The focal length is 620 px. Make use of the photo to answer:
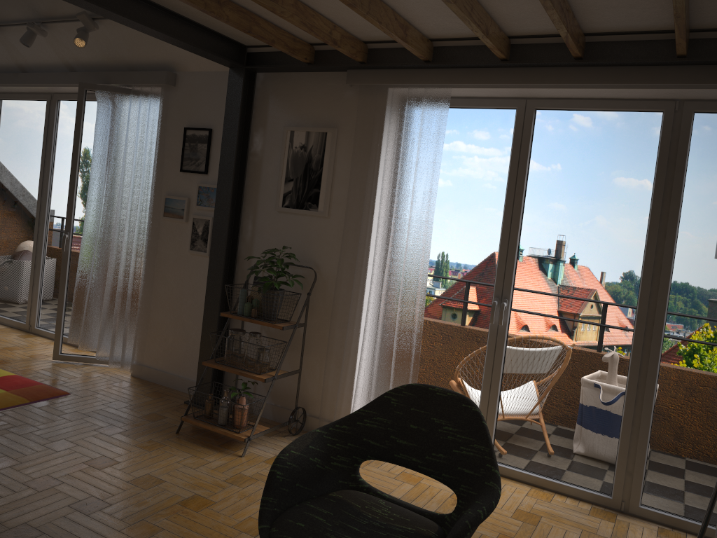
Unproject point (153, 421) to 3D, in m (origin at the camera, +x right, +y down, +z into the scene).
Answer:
(-1.30, 1.14, 3.94)

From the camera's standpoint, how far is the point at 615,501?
3403 millimetres

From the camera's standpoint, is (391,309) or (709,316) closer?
(709,316)

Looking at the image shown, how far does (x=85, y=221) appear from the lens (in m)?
4.94

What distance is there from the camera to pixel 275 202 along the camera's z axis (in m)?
4.22

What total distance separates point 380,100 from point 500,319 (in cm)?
151

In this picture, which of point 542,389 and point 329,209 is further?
point 329,209

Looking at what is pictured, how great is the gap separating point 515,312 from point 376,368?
2.94 feet

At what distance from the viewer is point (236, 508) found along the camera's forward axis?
2.95 meters

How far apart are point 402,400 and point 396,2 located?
189cm

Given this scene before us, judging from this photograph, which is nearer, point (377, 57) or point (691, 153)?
point (691, 153)

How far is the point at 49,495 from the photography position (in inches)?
113

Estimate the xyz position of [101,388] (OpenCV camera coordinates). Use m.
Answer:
(-1.85, 1.05, 4.47)

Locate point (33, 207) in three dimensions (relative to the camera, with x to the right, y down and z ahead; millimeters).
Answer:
(-3083, -338, 5894)

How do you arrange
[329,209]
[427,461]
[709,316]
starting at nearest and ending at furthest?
[427,461], [709,316], [329,209]

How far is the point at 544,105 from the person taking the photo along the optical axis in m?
3.62

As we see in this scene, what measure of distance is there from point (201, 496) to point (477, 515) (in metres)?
1.70

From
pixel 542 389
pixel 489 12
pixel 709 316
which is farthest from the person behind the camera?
pixel 542 389

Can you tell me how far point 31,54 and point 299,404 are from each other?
3.79 m

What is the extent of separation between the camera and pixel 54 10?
4.73 metres

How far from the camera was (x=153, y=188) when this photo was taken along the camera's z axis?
4.73 m

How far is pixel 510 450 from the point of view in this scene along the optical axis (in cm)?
369

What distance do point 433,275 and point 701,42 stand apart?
6.28ft
